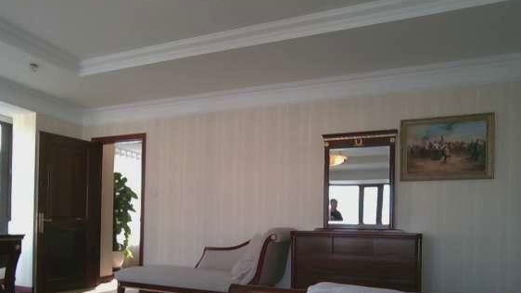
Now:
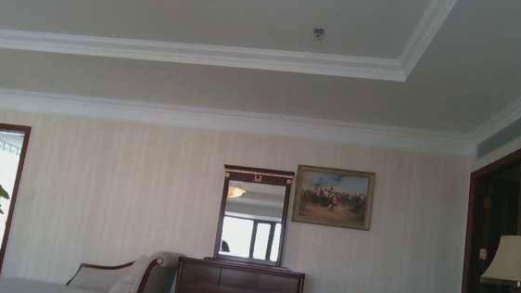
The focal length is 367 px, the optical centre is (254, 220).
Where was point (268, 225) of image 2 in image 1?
[375, 188]
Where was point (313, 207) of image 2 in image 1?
[424, 162]
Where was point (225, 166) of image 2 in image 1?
[323, 136]
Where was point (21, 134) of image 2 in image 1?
[139, 141]
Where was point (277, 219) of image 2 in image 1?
[384, 180]
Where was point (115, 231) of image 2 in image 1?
[229, 214]
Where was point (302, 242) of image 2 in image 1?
[415, 201]
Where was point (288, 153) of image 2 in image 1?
[388, 110]
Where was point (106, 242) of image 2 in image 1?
[223, 225]
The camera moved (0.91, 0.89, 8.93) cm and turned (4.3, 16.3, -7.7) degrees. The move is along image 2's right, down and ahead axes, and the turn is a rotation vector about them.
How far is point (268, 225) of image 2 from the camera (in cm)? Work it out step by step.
Same point in image 1: (375, 188)
Lens distortion: small
Corrected for the turn = (375, 188) rotated by (-4.3, -16.3, 7.7) degrees = (268, 225)
Disparity in x = 268 - 268 = 0 px, too small to triangulate
Estimated depth: about 374.5 cm
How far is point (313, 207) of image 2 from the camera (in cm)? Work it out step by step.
Same point in image 1: (424, 162)
Lens distortion: small
Corrected for the turn = (424, 162) rotated by (-4.3, -16.3, 7.7) degrees = (312, 208)
Disparity in x = 312 - 313 = -1 px, too small to triangulate
Estimated depth: about 375.4 cm
